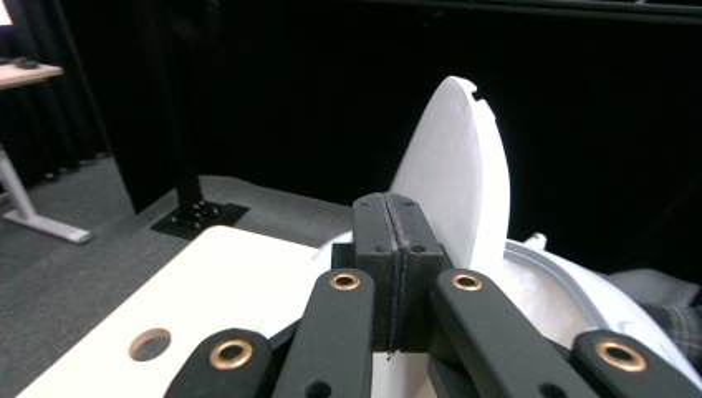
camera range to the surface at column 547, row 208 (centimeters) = 129
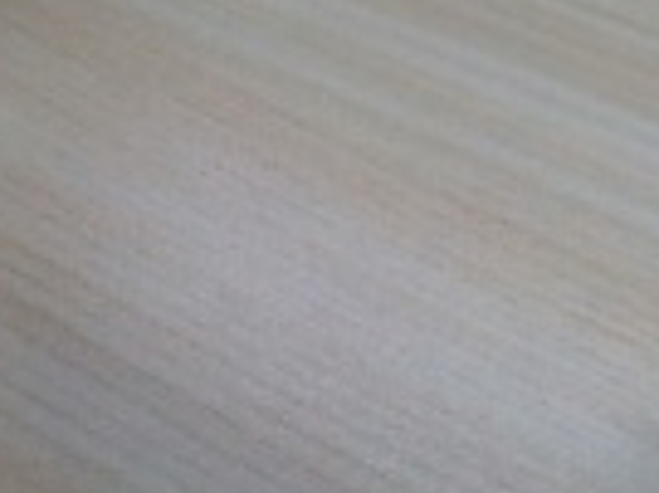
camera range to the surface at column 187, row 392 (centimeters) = 12
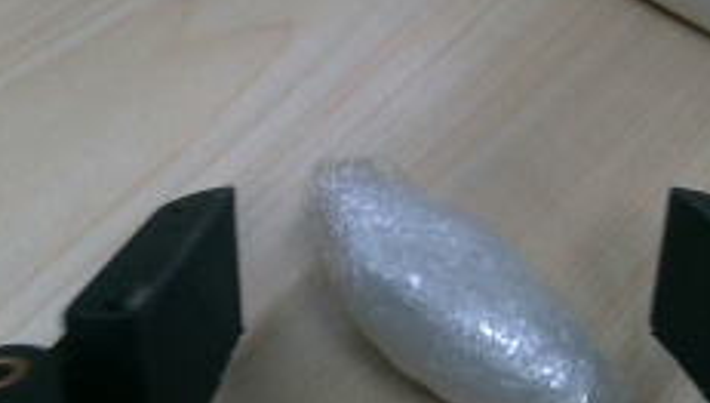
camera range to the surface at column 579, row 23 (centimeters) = 14
